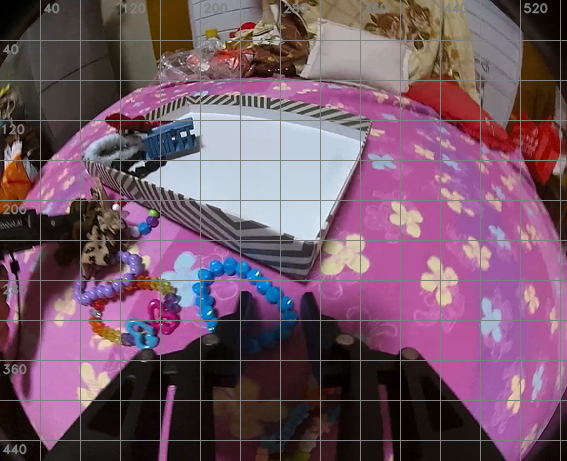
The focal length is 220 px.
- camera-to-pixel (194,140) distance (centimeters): 22.3
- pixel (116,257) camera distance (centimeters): 14.4
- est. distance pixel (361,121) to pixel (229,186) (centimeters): 18.7
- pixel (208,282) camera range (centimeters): 13.7
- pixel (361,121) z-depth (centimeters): 22.7
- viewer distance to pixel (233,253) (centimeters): 15.4
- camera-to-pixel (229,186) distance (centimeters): 19.3
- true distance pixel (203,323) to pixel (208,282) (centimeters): 2.8
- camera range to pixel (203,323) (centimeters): 12.3
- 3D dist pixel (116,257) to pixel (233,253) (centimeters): 10.1
